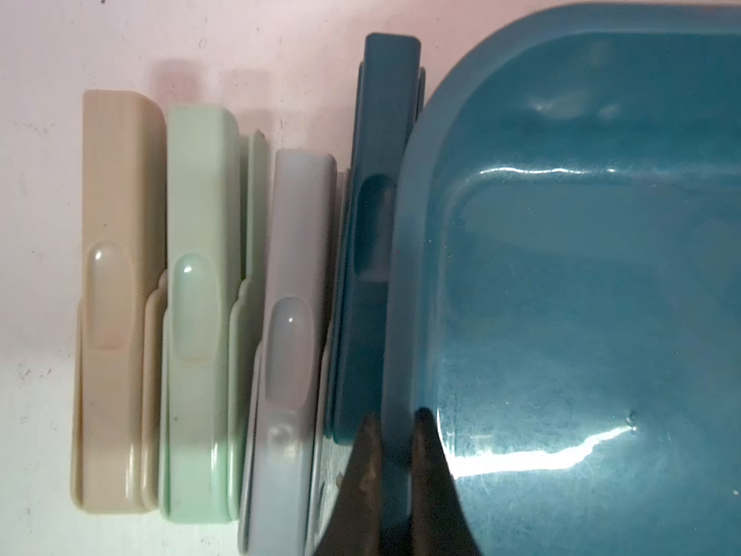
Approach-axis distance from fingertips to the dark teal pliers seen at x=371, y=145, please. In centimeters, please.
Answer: 6.0
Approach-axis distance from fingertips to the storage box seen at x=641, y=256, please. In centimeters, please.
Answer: 6.9
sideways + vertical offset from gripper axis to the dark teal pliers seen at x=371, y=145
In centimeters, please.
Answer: left 0.4 / up 6.0
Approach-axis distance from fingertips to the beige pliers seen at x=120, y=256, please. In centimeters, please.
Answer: 4.1
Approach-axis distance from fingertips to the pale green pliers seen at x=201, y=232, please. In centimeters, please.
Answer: 4.4
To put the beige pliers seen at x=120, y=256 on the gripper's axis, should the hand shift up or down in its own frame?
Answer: up
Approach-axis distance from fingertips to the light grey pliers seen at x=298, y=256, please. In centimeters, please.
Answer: 4.3
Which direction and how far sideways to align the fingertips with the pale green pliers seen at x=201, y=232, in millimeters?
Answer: left 61
